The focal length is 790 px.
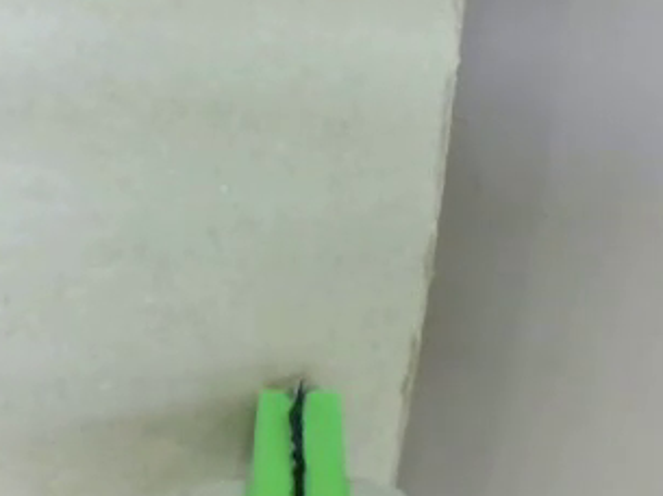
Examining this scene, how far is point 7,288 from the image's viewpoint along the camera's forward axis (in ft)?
0.408

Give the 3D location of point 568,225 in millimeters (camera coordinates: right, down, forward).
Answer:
(69, -6, 220)

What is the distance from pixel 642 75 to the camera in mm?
207

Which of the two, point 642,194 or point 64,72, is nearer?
point 64,72

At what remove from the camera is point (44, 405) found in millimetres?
132

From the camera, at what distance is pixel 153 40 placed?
11.9 centimetres

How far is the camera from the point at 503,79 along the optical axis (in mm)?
208

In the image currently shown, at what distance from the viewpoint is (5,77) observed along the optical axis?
0.375 feet

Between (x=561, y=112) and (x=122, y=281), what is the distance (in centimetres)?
13.6

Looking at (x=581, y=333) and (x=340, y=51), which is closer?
(x=340, y=51)

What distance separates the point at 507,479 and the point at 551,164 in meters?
0.104

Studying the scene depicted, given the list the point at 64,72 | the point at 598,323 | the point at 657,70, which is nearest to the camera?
the point at 64,72

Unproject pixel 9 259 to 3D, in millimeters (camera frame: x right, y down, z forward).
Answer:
(-54, 2, 123)

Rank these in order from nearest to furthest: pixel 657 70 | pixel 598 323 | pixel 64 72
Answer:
1. pixel 64 72
2. pixel 657 70
3. pixel 598 323

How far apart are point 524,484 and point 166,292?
0.162 m

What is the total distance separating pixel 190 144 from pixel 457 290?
0.120 m

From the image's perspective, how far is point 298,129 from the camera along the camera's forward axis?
13.1cm

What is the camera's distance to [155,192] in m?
0.127

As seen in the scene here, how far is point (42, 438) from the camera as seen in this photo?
5.28 inches

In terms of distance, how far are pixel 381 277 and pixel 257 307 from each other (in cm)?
2.4

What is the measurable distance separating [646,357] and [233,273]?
156 millimetres

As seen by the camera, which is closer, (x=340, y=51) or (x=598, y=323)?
(x=340, y=51)

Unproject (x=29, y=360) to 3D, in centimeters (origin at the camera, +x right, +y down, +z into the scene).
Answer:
(-5.3, 2.0, 12.9)
